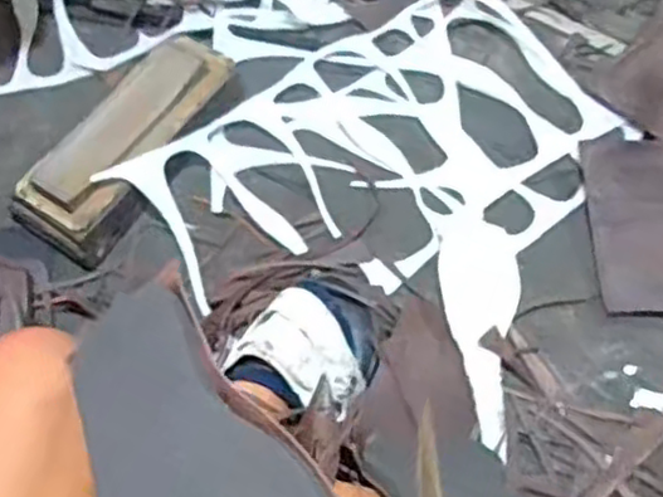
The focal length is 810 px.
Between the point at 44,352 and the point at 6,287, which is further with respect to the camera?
the point at 6,287

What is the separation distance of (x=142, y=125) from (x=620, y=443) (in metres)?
0.487

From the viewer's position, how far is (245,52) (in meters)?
0.829

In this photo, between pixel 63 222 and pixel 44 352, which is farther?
pixel 63 222

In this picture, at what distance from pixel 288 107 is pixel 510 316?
0.298 m

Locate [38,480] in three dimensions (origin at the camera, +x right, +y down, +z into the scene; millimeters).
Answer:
(-147, 115, 404)

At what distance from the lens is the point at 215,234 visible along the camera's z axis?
2.439 feet

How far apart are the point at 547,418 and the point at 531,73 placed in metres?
0.367

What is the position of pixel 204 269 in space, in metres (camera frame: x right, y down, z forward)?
(-0.114, 0.019, 0.721)

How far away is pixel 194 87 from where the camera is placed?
766 millimetres

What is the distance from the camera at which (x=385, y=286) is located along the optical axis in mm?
720

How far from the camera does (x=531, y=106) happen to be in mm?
817

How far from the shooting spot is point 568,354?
0.688m

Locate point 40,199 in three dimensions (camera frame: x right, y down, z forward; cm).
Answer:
(-25.9, -4.3, 70.3)

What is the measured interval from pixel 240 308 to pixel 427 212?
0.200m

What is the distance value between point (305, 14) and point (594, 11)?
1.070 ft

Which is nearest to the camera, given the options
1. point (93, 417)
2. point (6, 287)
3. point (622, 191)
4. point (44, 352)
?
point (93, 417)

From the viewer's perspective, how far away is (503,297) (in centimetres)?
70.3

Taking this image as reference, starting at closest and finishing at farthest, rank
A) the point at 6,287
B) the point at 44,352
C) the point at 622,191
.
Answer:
the point at 44,352, the point at 6,287, the point at 622,191

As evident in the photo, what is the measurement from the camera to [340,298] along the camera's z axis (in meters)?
0.671

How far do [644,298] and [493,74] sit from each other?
273 mm

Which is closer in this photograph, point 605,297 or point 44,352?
point 44,352

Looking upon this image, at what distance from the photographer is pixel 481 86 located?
832 millimetres
